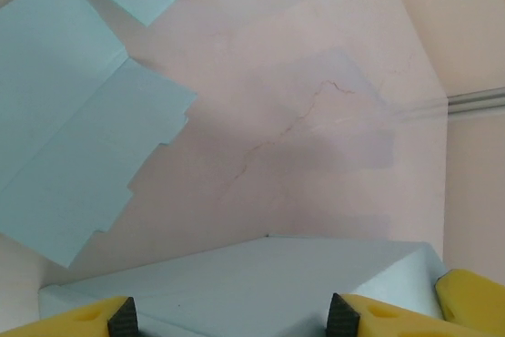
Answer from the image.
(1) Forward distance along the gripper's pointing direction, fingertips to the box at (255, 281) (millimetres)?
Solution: 32 millimetres
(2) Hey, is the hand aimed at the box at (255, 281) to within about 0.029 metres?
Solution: yes
